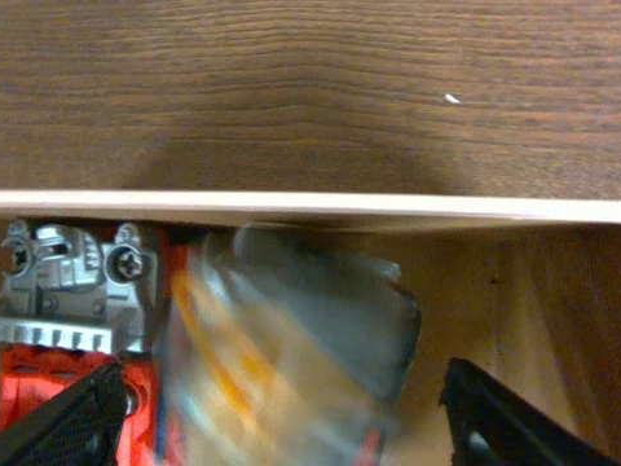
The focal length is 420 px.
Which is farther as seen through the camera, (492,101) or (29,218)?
(492,101)

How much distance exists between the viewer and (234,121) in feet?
0.614

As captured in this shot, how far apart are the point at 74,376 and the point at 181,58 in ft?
0.478

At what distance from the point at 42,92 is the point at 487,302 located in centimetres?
23.2

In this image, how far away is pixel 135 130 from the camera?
7.66 inches

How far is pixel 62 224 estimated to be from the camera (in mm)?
130

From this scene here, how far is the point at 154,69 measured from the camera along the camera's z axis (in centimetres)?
19.5

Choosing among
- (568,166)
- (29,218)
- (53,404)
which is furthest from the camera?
(568,166)

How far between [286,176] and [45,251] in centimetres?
9.8

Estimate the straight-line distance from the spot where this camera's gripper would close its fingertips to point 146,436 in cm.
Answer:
6.8

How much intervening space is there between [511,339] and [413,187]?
0.068 meters

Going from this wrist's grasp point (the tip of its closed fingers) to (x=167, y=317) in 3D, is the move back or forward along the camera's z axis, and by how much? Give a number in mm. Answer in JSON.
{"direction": "forward", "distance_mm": 49}

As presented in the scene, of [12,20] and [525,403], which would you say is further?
[12,20]

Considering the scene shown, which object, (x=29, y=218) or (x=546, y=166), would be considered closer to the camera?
(x=29, y=218)

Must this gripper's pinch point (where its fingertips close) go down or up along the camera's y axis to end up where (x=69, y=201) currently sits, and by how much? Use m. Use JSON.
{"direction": "up", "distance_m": 0.042}

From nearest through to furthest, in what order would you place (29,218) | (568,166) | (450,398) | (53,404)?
(53,404)
(450,398)
(29,218)
(568,166)

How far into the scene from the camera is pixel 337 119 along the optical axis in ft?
0.594

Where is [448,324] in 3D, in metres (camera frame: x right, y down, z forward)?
(0.054, 0.036, 0.172)

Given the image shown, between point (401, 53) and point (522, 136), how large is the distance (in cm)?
5.9

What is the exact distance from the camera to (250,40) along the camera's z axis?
0.189 m

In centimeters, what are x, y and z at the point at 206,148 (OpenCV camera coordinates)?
(-4.8, -3.9, 18.8)

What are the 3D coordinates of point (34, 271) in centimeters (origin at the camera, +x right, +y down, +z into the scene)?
(-9.2, 1.3, 13.1)

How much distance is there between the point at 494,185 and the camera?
0.172 metres

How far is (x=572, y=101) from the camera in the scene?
170 mm

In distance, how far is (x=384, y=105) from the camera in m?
0.179

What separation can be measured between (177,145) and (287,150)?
0.172ft

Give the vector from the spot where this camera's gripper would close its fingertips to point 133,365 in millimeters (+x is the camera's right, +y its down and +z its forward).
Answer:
(-48, 8, 37)
